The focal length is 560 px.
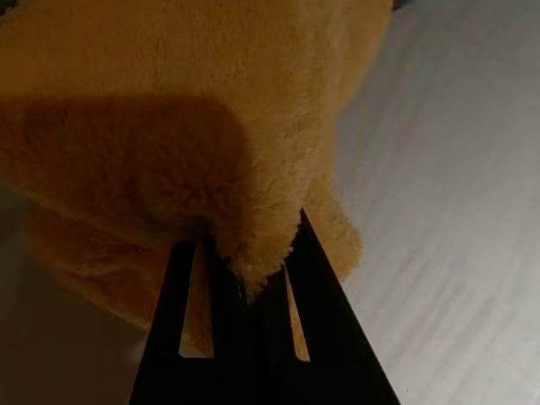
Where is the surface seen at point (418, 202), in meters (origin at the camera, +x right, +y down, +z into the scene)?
(0.081, 0.000, 0.327)

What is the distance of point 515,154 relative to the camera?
33.7 cm

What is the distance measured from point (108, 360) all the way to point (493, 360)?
0.21 metres

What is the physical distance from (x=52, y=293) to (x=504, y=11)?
31.1cm

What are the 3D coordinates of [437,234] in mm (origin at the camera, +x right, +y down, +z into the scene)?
(91, 18, 325)

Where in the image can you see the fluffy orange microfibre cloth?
[163,105]

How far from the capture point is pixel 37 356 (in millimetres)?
295

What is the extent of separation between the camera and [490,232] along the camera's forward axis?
1.076 ft

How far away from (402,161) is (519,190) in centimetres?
6.7

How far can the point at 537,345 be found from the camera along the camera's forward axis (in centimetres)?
32.0

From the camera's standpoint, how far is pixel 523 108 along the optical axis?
1.123 feet

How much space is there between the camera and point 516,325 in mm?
321

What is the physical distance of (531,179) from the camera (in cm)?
33.6

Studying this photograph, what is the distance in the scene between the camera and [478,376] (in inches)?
12.38

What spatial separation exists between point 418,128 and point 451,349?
0.12 meters
